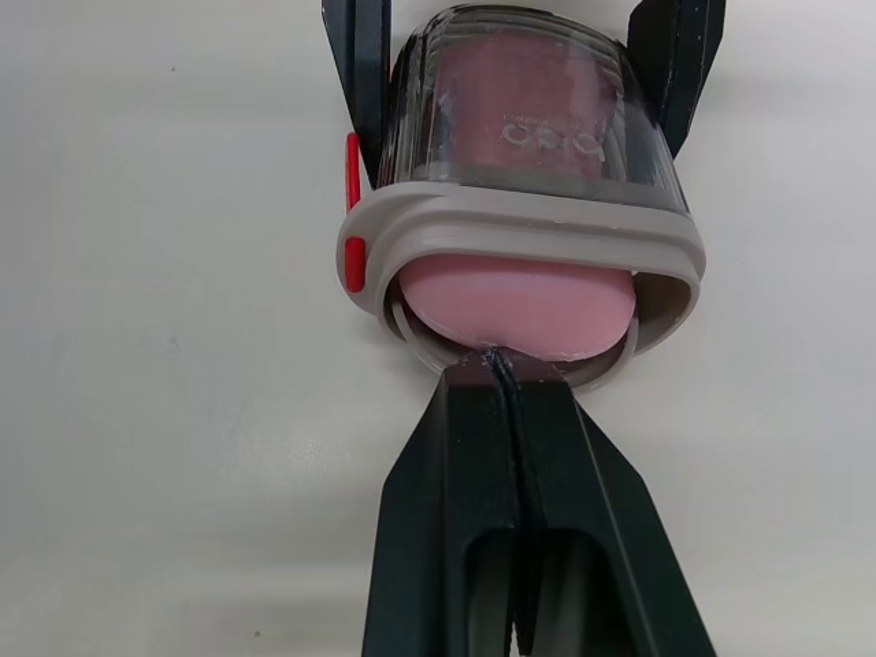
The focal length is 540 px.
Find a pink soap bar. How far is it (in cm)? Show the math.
Position in the image: (522, 303)
Opposite edges: (405, 297), (629, 319)
Span in pixels = sqrt((629 - 405)^2 + (319 - 297)^2) = 225 px
Actual span: about 4.5 cm
Depth = focal length * actual span / span in pixels = 540 * 4.5 / 225 = 10.8 cm
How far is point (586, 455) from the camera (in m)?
0.064
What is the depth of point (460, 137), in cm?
10.7
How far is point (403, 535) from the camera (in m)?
0.060
